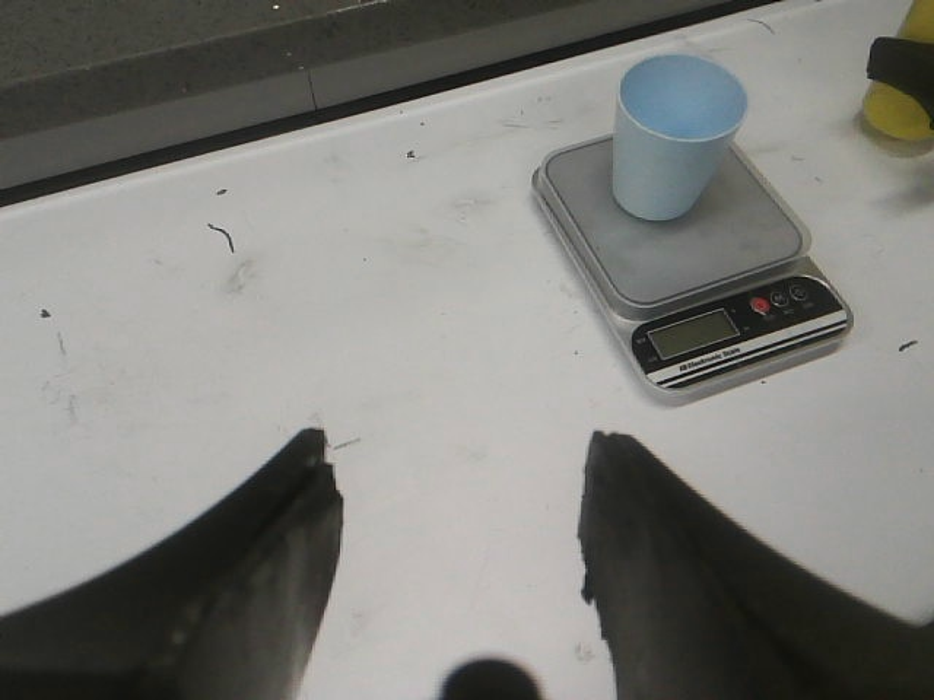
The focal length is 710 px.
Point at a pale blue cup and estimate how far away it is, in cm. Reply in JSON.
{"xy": [679, 102], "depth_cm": 45.8}
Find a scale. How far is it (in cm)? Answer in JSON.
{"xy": [715, 299], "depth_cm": 45.8}
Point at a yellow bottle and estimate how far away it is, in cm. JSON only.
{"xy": [899, 115], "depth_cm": 53.9}
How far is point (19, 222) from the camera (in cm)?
52.7
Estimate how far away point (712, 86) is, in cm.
44.0
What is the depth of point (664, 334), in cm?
44.4
